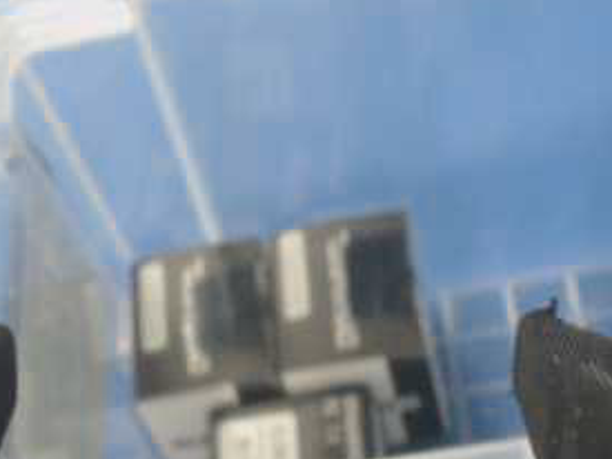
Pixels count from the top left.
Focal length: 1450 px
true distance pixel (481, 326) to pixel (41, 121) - 17.1 cm
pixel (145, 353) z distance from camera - 47.1 cm
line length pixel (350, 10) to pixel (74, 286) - 12.4 cm
